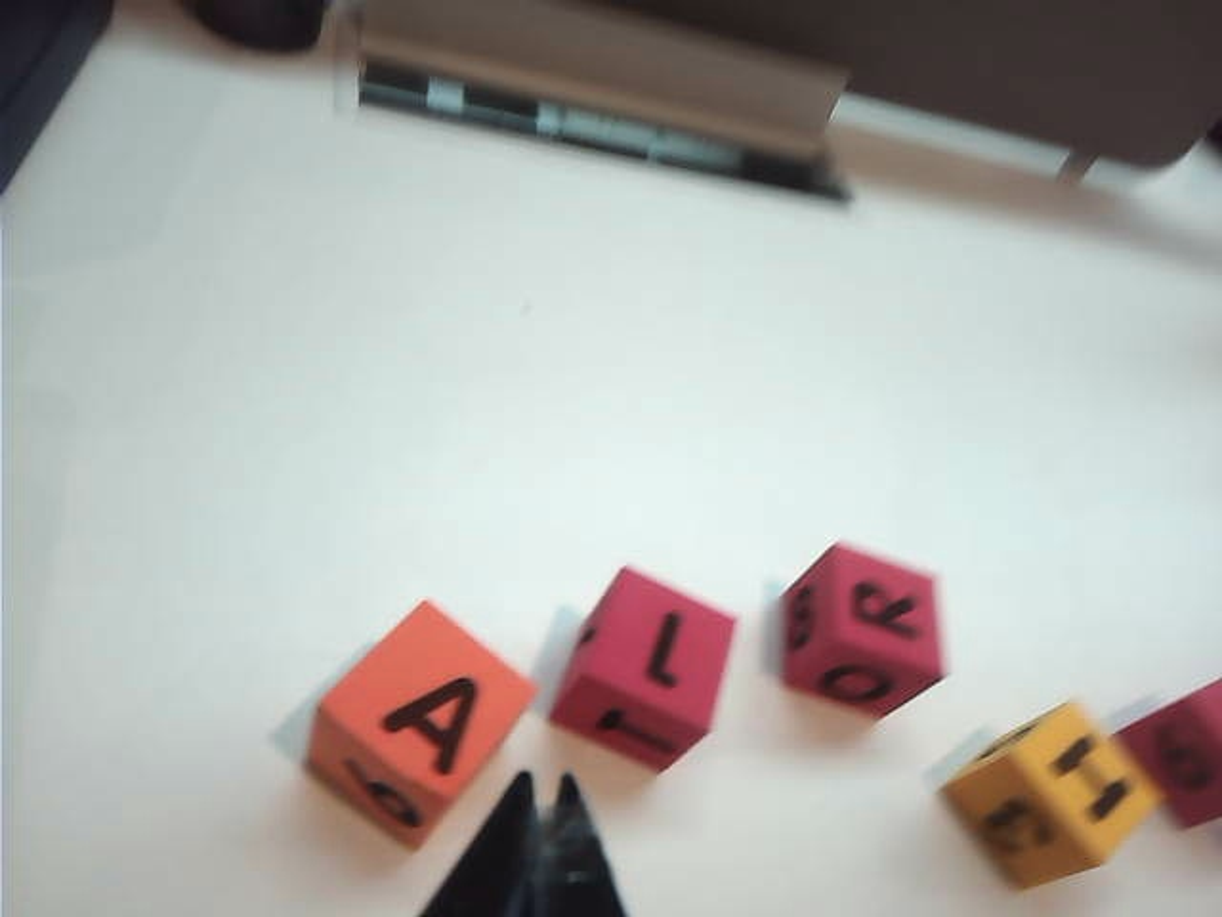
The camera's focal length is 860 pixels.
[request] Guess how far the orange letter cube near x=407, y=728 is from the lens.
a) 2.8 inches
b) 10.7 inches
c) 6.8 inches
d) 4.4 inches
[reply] b) 10.7 inches
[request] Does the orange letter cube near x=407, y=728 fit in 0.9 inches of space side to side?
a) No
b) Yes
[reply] a) No
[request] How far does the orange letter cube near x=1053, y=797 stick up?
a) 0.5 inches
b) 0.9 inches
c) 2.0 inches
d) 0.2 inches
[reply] c) 2.0 inches
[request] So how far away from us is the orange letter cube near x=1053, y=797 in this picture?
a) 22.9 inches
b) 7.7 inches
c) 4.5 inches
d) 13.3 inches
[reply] d) 13.3 inches
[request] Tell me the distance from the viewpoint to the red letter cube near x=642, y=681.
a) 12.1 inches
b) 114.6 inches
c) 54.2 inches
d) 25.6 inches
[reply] a) 12.1 inches
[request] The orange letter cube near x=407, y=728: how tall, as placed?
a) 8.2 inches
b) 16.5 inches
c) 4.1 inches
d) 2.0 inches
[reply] d) 2.0 inches
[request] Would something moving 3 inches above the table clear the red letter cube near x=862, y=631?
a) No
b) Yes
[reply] b) Yes
